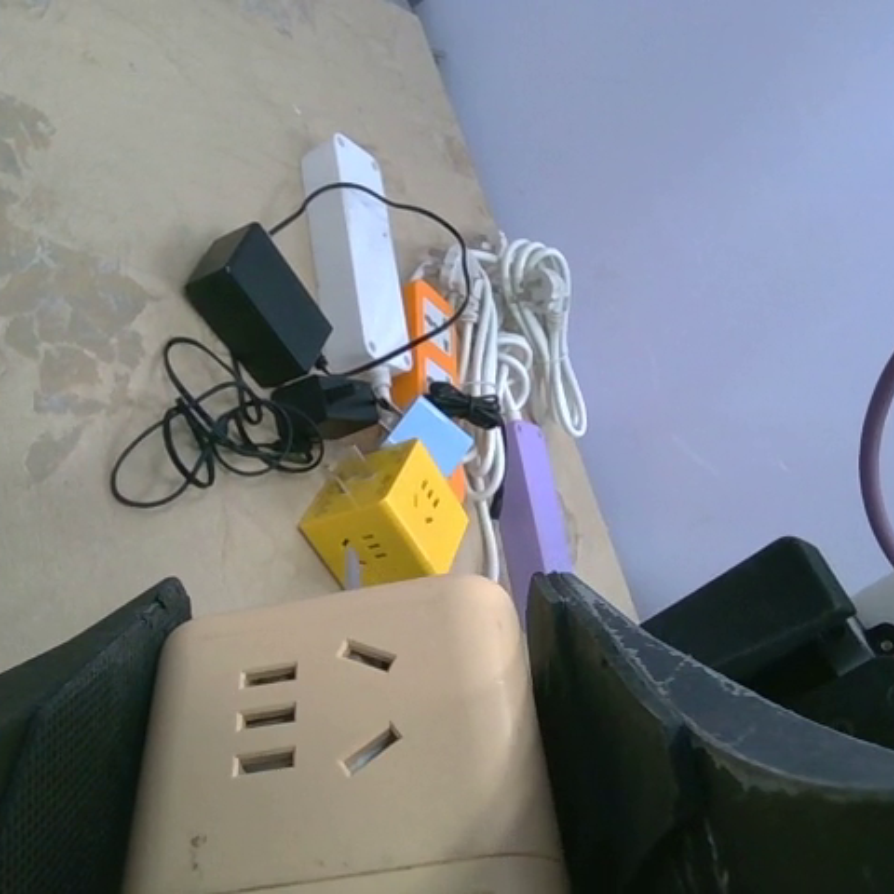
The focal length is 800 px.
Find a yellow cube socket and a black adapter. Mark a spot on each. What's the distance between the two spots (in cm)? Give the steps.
Yellow cube socket: pixel (388, 516), depth ≈ 39.7 cm
Black adapter: pixel (257, 302), depth ≈ 39.5 cm
Gap across the image ≈ 12.4 cm
Depth gap = 39.7 - 39.5 = 0.2 cm
Total distance = √(gap across the image² + depth gap²) = √(12.4² + 0.2²) = 12.4 cm
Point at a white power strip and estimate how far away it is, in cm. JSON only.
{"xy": [354, 280], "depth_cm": 48.3}
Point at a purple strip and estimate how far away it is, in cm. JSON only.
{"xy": [531, 522], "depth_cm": 59.9}
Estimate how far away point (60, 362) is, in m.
0.330
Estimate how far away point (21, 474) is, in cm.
30.1
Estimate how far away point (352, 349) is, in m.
0.474
